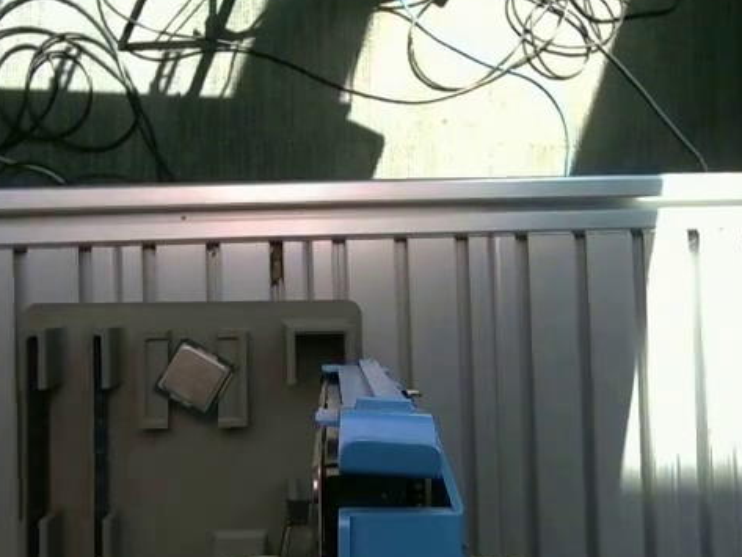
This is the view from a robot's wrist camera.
- width of the small chip in scene: 3.4 centimeters
- camera range to the small chip: 36.9 centimeters
